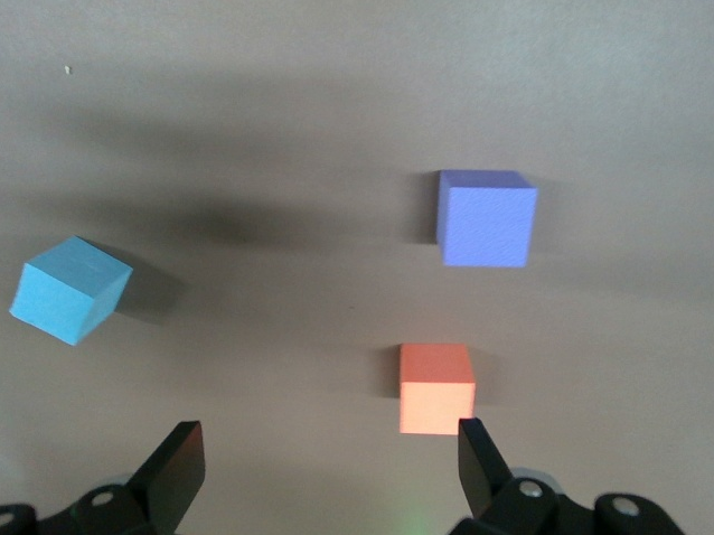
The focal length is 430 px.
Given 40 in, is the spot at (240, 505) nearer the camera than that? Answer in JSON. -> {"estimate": true}
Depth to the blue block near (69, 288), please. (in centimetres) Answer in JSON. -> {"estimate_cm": 35.4}
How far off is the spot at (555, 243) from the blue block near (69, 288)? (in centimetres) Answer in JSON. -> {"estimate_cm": 41.0}
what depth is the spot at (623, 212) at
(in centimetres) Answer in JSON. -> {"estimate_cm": 35.6}
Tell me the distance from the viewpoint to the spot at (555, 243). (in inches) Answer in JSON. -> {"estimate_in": 14.7}
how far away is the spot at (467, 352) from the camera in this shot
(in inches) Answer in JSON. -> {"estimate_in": 16.2}
